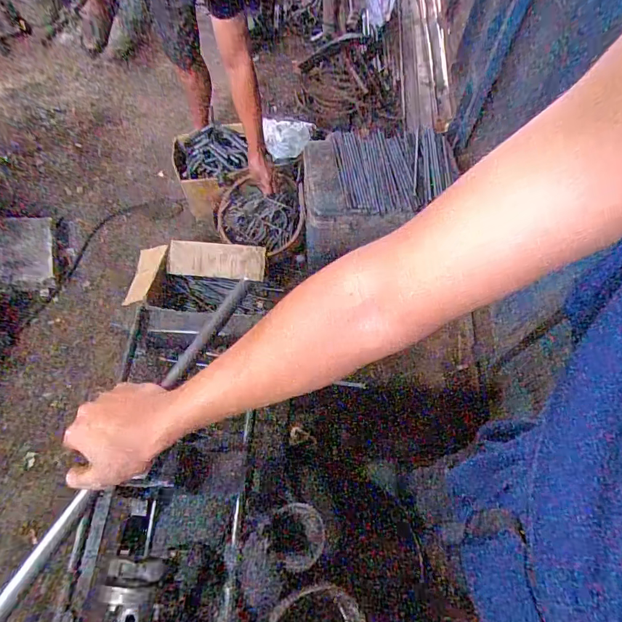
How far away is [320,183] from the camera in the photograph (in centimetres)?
138.7

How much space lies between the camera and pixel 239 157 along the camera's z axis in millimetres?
1601

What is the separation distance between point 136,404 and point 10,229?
4.787ft

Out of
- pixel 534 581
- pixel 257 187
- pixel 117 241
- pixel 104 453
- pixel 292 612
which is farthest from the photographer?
pixel 117 241

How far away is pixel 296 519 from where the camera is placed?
0.595 metres

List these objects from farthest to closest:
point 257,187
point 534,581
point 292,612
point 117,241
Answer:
point 117,241
point 257,187
point 292,612
point 534,581

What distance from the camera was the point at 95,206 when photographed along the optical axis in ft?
5.397

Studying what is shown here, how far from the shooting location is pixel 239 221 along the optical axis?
1506mm

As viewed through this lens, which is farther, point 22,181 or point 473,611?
point 22,181

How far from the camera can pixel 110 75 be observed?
1.976m

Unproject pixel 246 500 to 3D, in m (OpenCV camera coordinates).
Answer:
(-0.090, 0.263, 0.586)

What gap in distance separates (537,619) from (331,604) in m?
0.248

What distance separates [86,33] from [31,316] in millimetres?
1673

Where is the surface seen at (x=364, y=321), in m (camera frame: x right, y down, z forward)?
(0.038, 0.007, 0.305)

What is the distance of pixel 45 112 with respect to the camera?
186.2 centimetres

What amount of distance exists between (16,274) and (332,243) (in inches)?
43.84

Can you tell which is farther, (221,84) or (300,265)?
(221,84)

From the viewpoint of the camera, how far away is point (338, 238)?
137.4 centimetres

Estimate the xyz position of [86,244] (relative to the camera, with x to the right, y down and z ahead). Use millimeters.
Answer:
(-869, -259, 1638)

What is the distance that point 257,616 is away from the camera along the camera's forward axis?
0.537 metres

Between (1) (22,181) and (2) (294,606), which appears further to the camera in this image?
(1) (22,181)

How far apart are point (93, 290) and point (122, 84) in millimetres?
1027

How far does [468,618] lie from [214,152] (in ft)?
5.010
